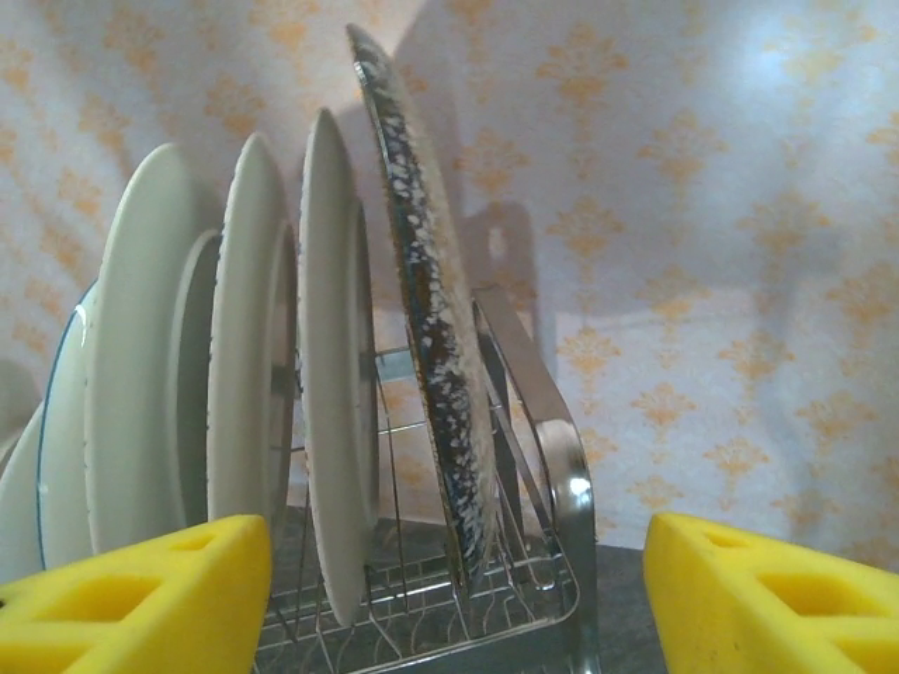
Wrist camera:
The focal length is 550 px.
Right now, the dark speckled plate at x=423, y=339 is 0.070 meters from the gripper tips.
